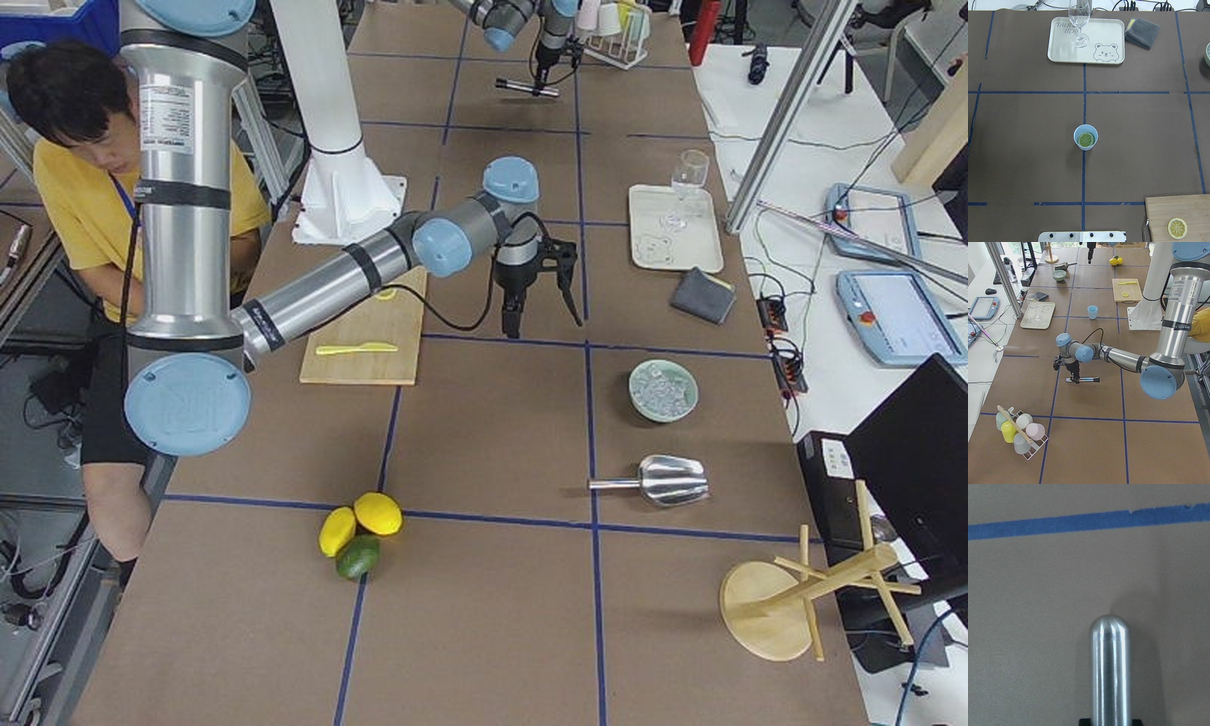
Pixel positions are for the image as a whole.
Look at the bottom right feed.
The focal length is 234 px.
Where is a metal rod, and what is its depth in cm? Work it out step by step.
Position in the image: (1109, 675)
Edge pixels: (1092, 670), (1129, 670)
Apparent span = 1129 - 1092 = 37 px
True span ~ 2.3 cm
Depth = focal length * true span / apparent span = 234 * 2.3 / 37 = 14.5 cm
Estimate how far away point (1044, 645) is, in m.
0.164
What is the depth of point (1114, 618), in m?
0.143
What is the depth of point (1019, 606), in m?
0.162
